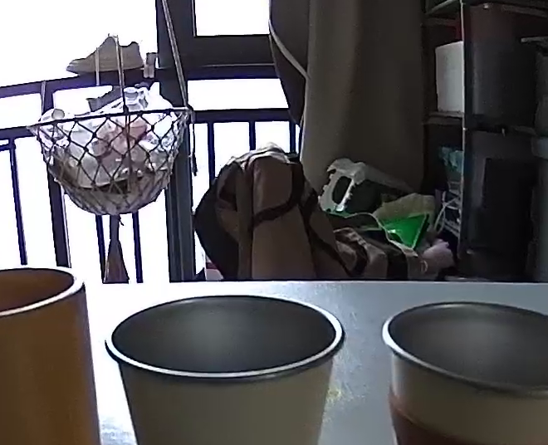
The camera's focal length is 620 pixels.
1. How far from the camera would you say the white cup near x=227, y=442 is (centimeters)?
19 centimetres
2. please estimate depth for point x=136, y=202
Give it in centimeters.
145 centimetres
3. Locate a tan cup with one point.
x=15, y=426
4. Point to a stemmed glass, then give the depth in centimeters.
Not in frame
